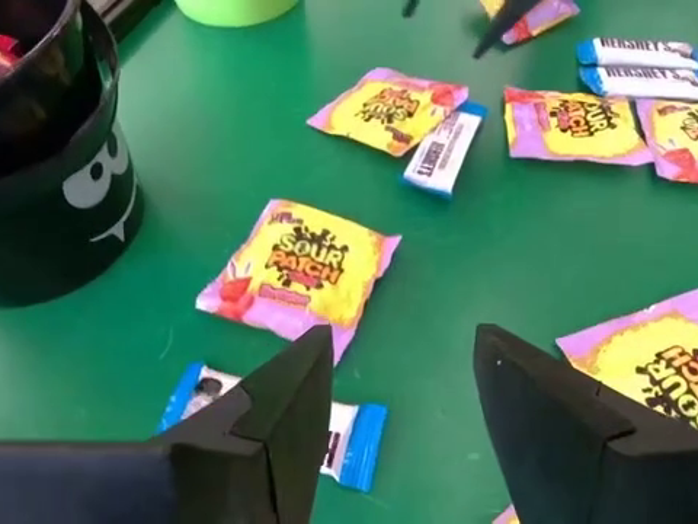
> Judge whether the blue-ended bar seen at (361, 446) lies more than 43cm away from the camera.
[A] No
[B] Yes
[A]
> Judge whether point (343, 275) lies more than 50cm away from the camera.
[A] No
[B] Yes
[A]
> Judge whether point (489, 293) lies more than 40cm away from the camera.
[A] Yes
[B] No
[B]
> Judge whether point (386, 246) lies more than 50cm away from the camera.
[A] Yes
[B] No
[B]
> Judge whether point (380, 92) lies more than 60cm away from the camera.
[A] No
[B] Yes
[A]
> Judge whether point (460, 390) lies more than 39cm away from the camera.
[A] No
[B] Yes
[A]
